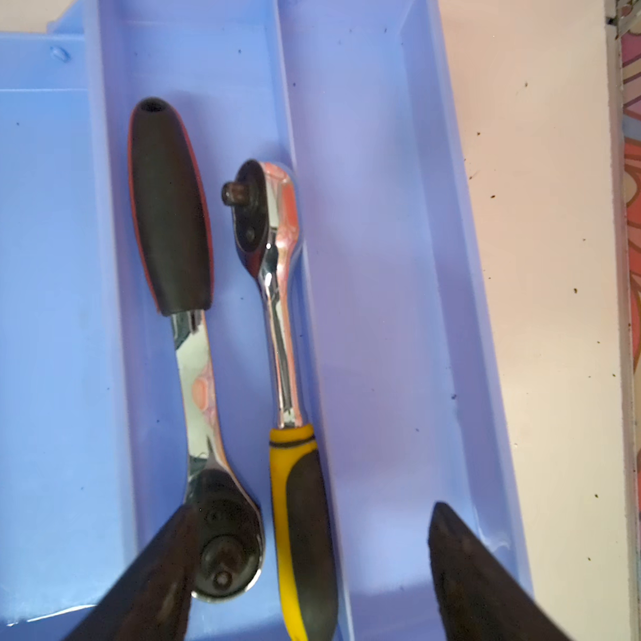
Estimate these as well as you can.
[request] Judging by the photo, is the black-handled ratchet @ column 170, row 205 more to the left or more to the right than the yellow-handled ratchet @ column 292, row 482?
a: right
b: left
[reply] b: left
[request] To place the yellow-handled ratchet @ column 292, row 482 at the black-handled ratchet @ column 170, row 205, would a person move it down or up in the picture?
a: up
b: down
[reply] a: up
